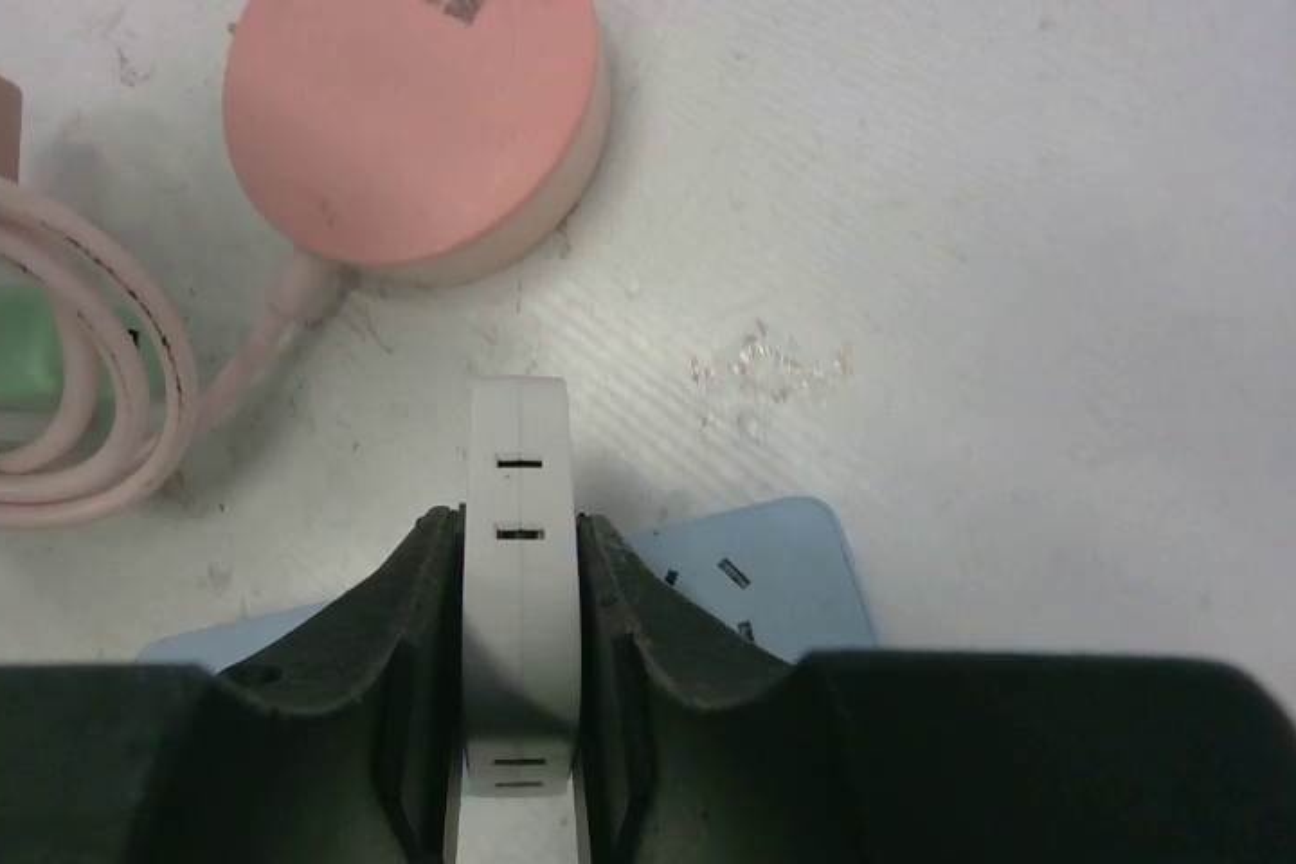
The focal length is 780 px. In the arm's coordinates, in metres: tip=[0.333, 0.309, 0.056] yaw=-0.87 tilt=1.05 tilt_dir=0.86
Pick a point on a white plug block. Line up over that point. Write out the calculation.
White plug block: pixel (519, 508)
Going straight down, the gripper lands at: (573, 533)
Offset right in the picture ≈ 0.011 m, after correcting for the viewing angle (in raw pixels, the point is left of the landing spot)
Offset up in the picture ≈ 0.002 m
Picture right, in the arm's axes = (cos(yaw), sin(yaw)) = (cos(-0.87), sin(-0.87)) = (0.645, -0.764)
Picture up, in the arm's axes = (-sin(yaw), cos(yaw)) = (0.764, 0.645)
Move = offset right × picture right + offset up × picture up = 0.011 × (0.645, -0.764) + 0.002 × (0.764, 0.645) = (0.009, -0.007) m
New position = tip + move = (0.333, 0.309) + (0.009, -0.007) = (0.342, 0.302) m
Length of the move = √(0.009² + (-0.007)²) = 0.011 m
Lined up to begin with (within 0.02 m)? 0.011 < 0.02, so yes
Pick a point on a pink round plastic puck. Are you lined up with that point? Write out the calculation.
Pink round plastic puck: pixel (418, 107)
Going straight down, the gripper lands at: (573, 533)
Offset right in the picture ≈ -0.029 m
Offset up in the picture ≈ 0.100 m
Picture right, in the arm's axes = (cos(yaw), sin(yaw)) = (cos(-0.87), sin(-0.87)) = (0.645, -0.764)
Picture up, in the arm's axes = (-sin(yaw), cos(yaw)) = (0.764, 0.645)
Move = offset right × picture right + offset up × picture up = -0.029 × (0.645, -0.764) + 0.100 × (0.764, 0.645) = (0.058, 0.087) m
New position = tip + move = (0.333, 0.309) + (0.058, 0.087) = (0.391, 0.396) m
Length of the move = √(0.058² + 0.087²) = 0.105 m
Lined up (within 0.02 m)? 0.105 ≥ 0.02, so no
